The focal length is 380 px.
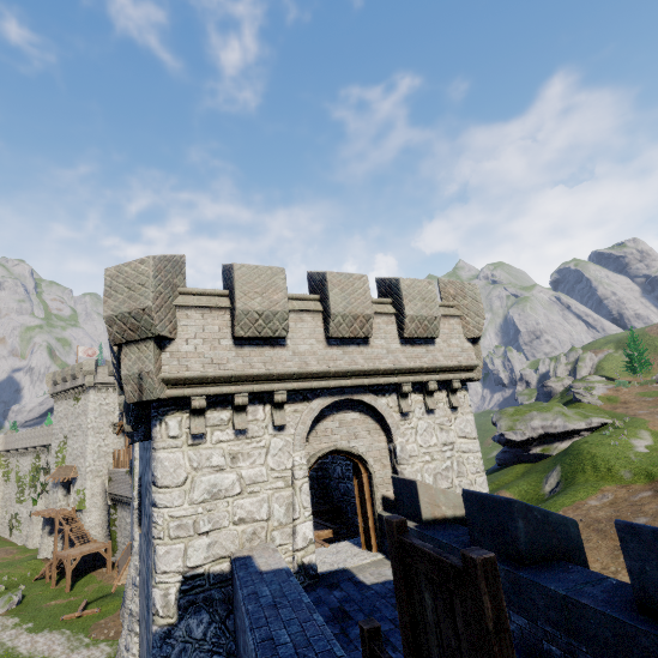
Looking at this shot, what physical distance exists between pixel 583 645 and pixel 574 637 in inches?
4.4

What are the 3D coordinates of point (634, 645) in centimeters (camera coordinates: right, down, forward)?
(334, 348, 439)

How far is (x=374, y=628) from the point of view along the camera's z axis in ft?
12.0

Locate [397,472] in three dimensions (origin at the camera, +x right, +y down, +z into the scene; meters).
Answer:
(1.90, 4.08, 10.97)

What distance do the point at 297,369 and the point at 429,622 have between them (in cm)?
730

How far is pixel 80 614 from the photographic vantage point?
98.5 ft

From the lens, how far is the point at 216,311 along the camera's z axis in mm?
9243

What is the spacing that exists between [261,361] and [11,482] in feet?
249

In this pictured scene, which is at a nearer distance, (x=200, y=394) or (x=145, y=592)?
(x=200, y=394)

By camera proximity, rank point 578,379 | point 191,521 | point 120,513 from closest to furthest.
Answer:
point 191,521
point 120,513
point 578,379

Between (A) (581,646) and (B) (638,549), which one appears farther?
(A) (581,646)

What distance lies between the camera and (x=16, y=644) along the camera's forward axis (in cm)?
2682

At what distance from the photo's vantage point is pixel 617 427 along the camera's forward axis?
4604cm

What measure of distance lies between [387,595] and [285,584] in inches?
110

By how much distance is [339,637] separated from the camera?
660 cm

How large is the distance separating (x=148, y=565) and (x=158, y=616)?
6.98ft

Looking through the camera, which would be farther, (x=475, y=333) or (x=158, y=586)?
(x=475, y=333)

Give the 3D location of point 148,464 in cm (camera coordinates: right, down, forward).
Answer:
(-485, 362, 1003)

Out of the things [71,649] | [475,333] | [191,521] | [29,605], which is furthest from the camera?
[29,605]

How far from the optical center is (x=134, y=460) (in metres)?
25.1

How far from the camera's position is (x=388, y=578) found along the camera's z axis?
8806 mm

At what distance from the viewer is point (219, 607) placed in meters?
8.01

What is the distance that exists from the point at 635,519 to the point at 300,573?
32.6m
